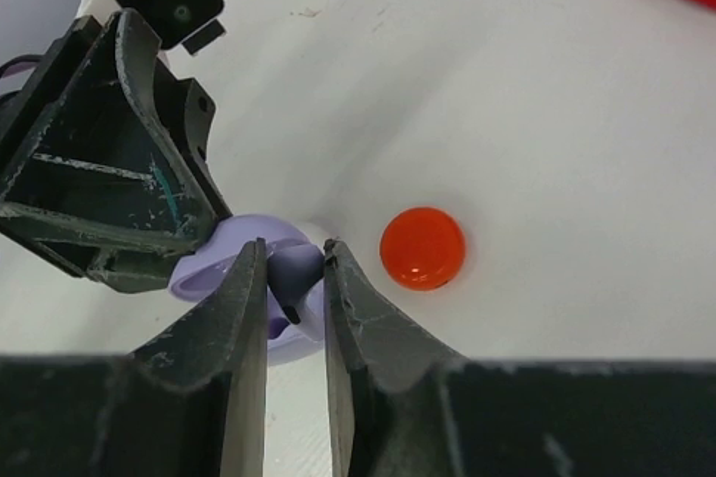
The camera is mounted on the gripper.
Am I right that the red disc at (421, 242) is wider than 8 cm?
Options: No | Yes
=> No
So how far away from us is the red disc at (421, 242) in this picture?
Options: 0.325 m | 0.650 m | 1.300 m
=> 0.325 m
